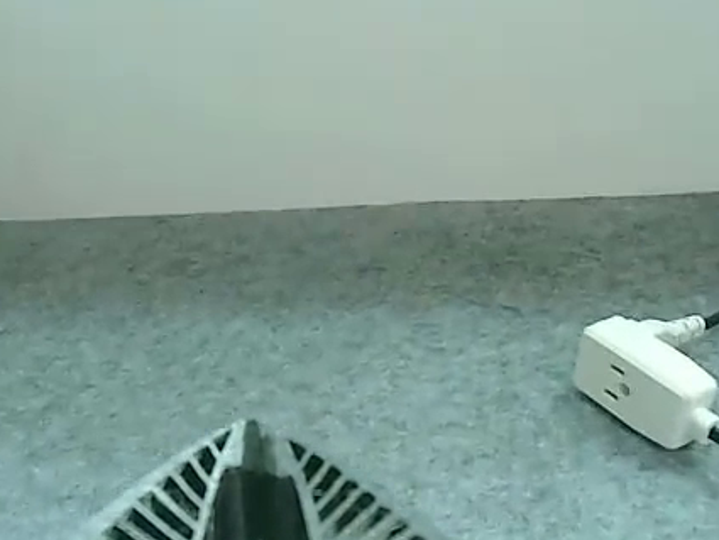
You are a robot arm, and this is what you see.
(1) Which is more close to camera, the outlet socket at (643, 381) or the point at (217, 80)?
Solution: the outlet socket at (643, 381)
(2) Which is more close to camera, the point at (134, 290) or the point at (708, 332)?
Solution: the point at (708, 332)
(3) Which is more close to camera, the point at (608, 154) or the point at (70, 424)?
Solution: the point at (70, 424)
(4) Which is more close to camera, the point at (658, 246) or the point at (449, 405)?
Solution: the point at (449, 405)
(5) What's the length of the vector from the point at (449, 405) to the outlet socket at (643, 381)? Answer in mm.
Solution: 88 mm
